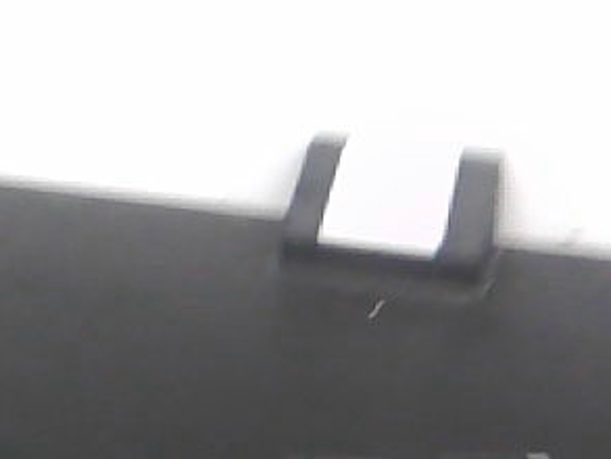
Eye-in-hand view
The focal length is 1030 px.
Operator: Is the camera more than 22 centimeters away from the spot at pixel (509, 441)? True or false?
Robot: true
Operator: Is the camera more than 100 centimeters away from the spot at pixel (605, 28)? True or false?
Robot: false
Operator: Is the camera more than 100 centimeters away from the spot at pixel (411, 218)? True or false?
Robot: false
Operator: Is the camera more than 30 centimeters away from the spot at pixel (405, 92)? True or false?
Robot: true
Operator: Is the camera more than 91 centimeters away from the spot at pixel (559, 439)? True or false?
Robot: false
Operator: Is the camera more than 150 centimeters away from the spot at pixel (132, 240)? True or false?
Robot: false
